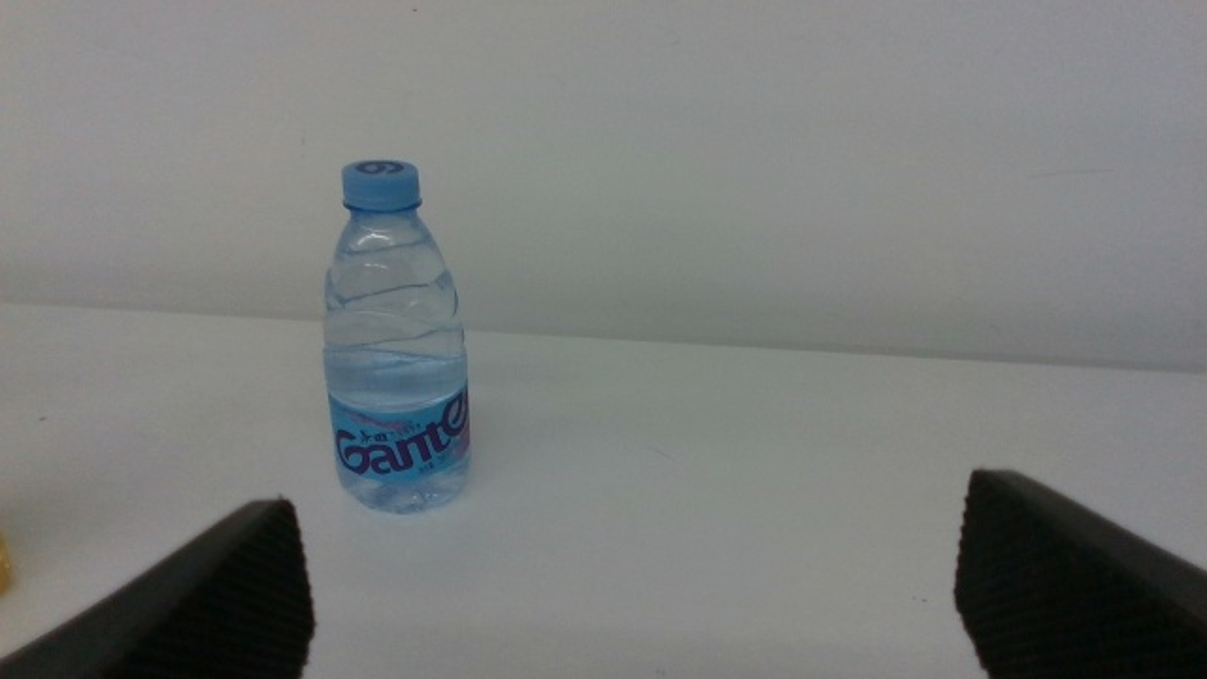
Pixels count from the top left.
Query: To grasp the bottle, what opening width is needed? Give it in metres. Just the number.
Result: 0.064
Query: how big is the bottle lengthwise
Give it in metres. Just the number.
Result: 0.171
